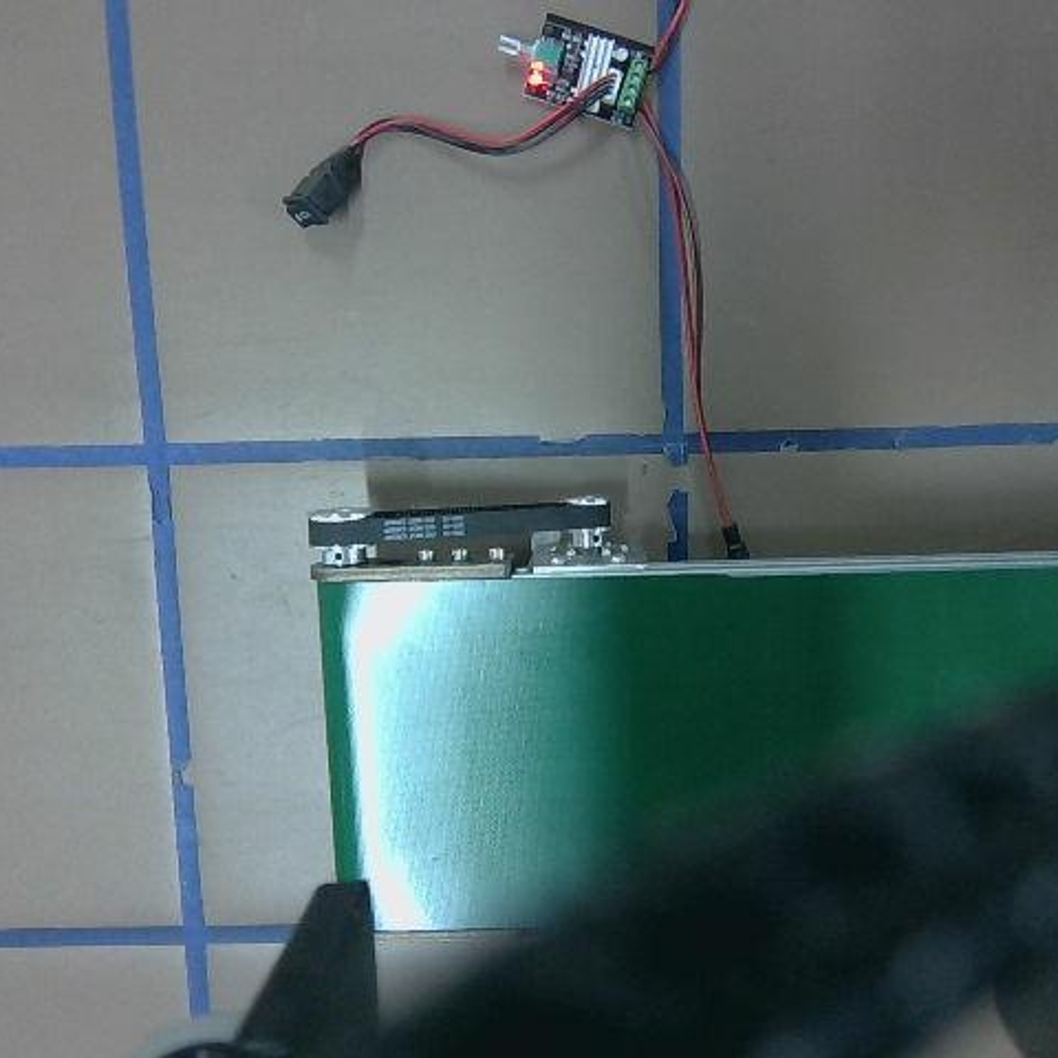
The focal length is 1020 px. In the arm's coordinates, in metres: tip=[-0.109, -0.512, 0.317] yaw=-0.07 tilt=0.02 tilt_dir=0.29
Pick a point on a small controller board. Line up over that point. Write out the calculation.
Small controller board: at (574, 54)
Going straight down, the gripper lands at: (618, 609)
Offset right in the picture ≈ -0.012 m
Offset up in the picture ≈ 0.235 m
Picture right, in the arm's axes = (cos(yaw), sin(yaw)) = (cos(-0.07), sin(-0.07)) = (0.998, -0.070)
Picture up, in the arm's axes = (-sin(yaw), cos(yaw)) = (0.070, 0.998)
Move = offset right × picture right + offset up × picture up = -0.012 × (0.998, -0.070) + 0.235 × (0.070, 0.998) = (0.004, 0.235) m
New position = tip + move = (-0.109, -0.512) + (0.004, 0.235) = (-0.105, -0.277) m
Distance to move = √(0.004² + 0.235²) = 0.235 m
Lined up before moving (within 0.02 m)? 0.235 ≥ 0.02, so no
